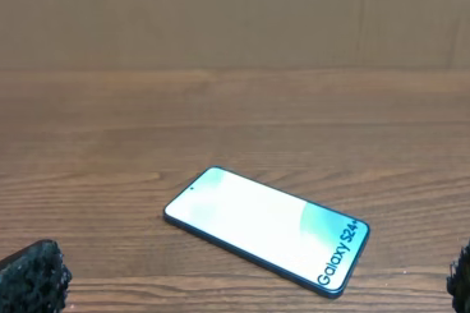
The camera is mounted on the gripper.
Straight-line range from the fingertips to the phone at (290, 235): 9.2 in.
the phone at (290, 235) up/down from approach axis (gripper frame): 6.0 in down.
